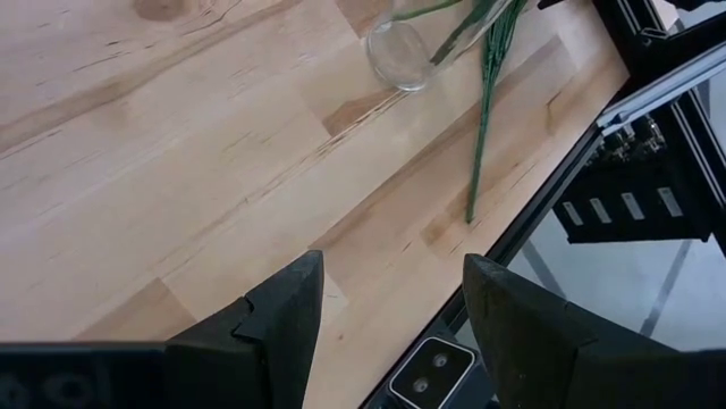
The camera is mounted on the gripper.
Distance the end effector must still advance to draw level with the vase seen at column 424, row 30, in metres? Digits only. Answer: 0.215
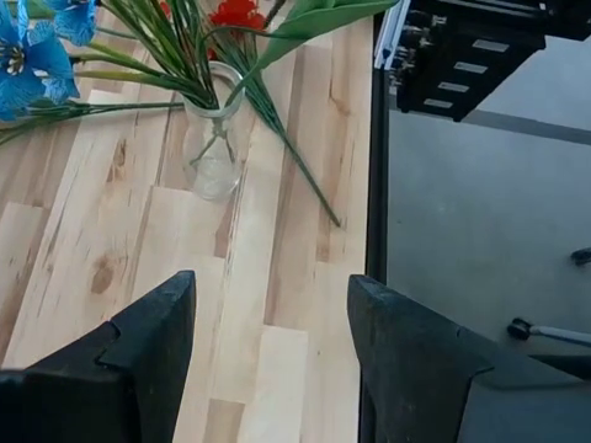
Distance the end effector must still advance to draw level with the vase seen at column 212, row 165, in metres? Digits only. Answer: 0.313
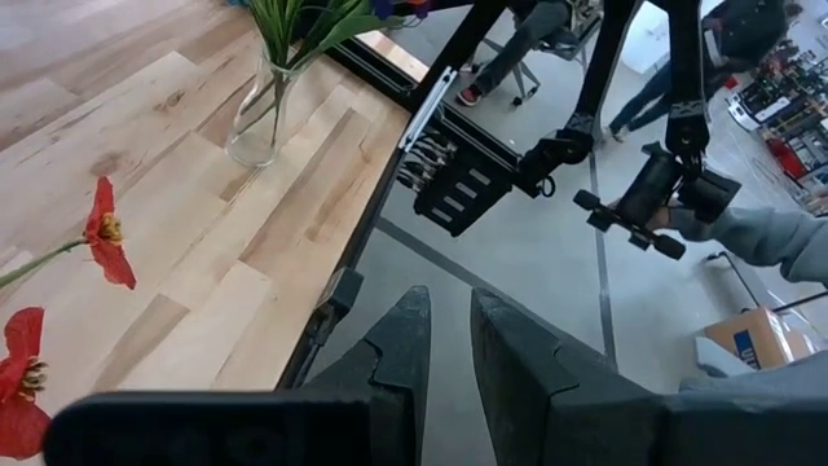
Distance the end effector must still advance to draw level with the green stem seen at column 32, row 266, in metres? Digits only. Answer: 0.210
